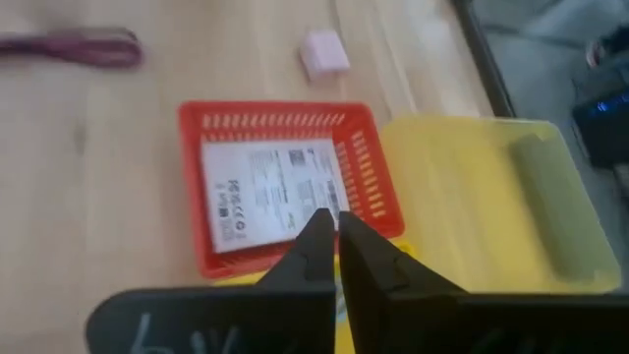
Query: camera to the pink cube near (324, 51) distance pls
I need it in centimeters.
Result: 32cm
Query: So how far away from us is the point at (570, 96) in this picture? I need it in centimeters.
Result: 222cm
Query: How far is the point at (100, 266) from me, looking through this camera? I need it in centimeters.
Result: 21cm
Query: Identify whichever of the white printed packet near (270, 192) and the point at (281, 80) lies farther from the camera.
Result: the point at (281, 80)
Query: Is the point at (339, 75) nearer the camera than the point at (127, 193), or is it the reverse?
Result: the point at (127, 193)
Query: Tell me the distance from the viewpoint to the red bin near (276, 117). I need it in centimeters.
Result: 25cm
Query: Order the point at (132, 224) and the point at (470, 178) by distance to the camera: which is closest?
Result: the point at (132, 224)
